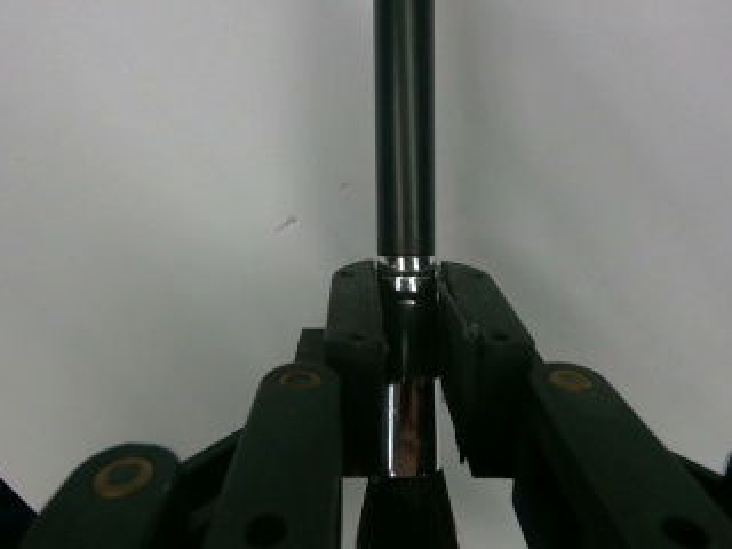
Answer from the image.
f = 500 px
- relative depth the spot at pixel 186,344 wrt the handle at pixel 406,126 (meters): 0.058
- relative depth the spot at pixel 550,305 wrt the spot at pixel 433,458 (meters): 0.050
- straight-line distance the handle at pixel 406,126 to the spot at pixel 277,204 (meters): 0.061
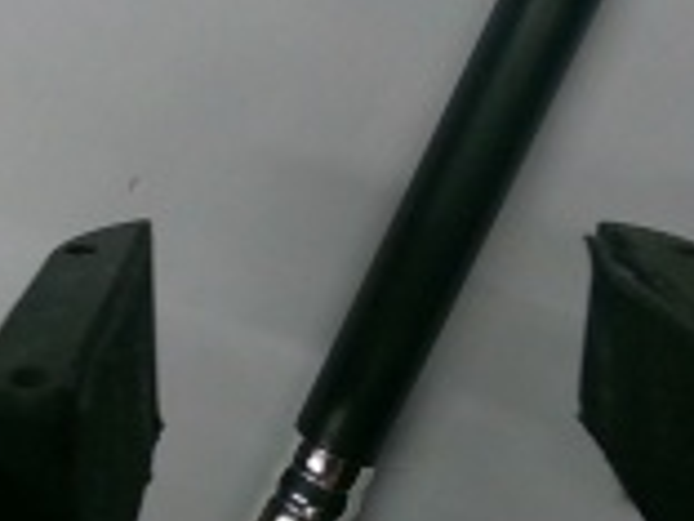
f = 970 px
- straight-line distance the brush at pixel 420,287 to the spot at pixel 438,367 (meters): 0.015
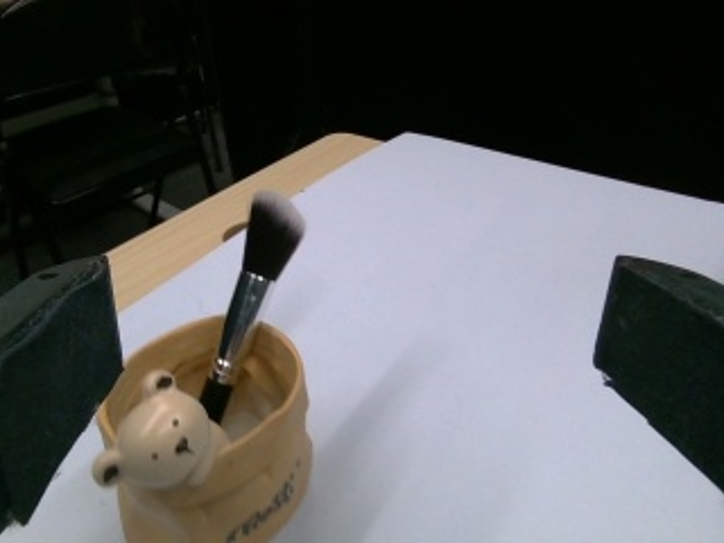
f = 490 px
- straight-line distance the spot at pixel 28,23 to the makeup brush at pixel 254,286 (meters): 0.891
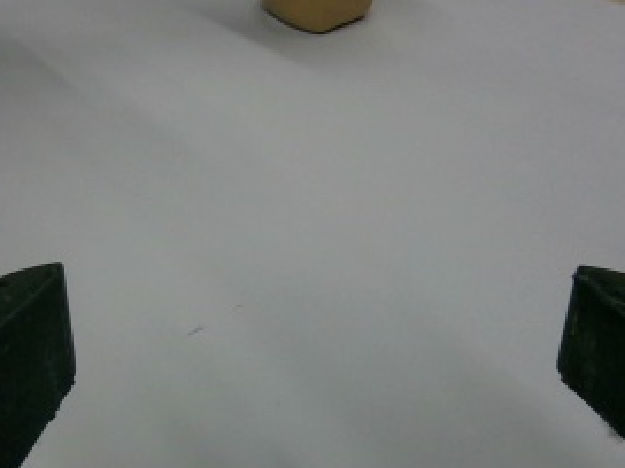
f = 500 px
- straight-line distance the spot at pixel 619,216 to the spot at pixel 237,315 (meters): 0.171
